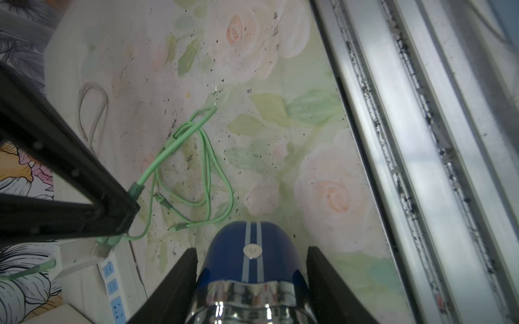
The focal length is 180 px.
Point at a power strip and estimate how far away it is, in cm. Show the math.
Pixel: (117, 268)
Opposite edges: (106, 287), (138, 277)
Apparent size = √((138 − 106)² + (287 − 277)²) = 34 px
True size ≈ 5.2 cm
Depth = focal length × true size ÷ apparent size = 180 × 5.2 ÷ 34 = 27.5 cm
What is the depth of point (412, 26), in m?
0.133
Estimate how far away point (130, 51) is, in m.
0.315
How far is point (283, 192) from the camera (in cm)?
17.8
